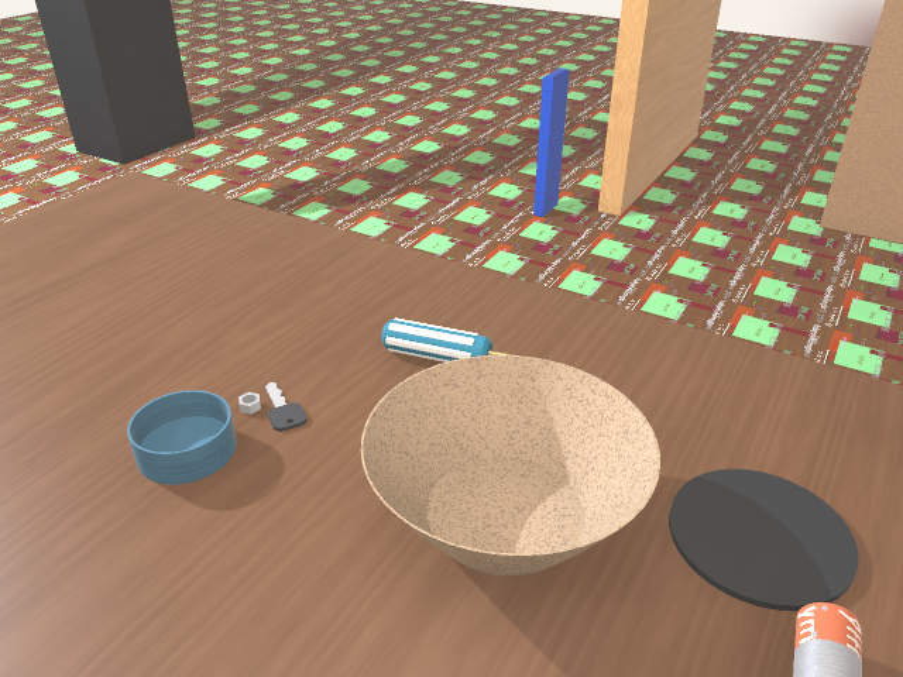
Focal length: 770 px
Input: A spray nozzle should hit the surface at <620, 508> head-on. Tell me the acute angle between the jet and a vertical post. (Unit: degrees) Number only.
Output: 58
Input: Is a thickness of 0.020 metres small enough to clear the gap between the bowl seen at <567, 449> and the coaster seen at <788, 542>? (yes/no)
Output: yes
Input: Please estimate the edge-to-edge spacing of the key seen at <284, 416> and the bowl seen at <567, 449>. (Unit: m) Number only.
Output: 0.083
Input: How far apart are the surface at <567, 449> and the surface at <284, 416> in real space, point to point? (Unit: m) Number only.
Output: 0.176
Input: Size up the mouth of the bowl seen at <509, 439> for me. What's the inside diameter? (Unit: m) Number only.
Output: 0.146
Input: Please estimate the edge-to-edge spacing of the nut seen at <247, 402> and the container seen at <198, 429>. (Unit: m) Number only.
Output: 0.014
